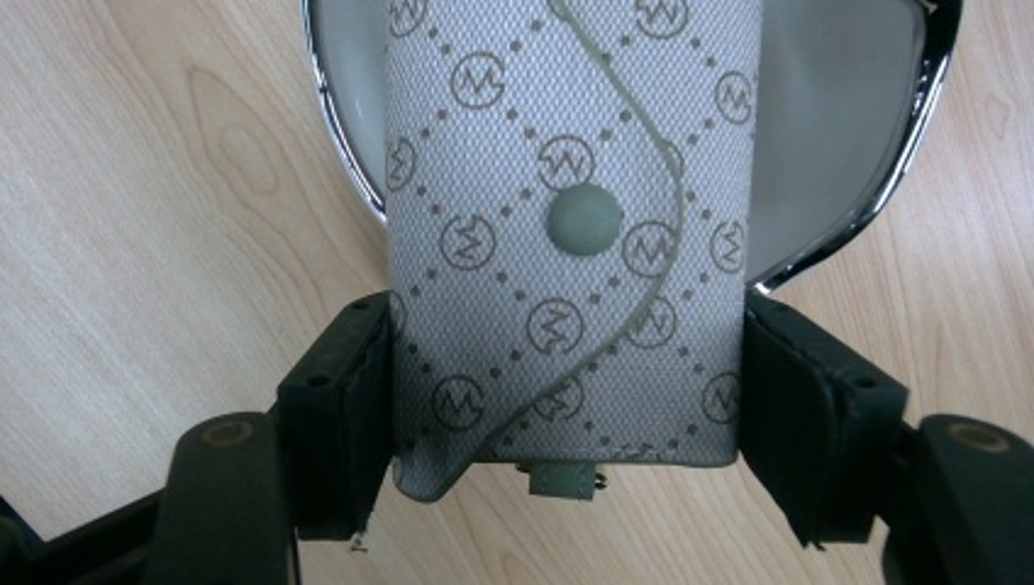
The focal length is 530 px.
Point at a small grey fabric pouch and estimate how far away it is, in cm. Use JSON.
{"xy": [566, 232], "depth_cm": 7.8}
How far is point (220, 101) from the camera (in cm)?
17.1
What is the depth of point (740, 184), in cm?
8.0
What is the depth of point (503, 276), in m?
0.080
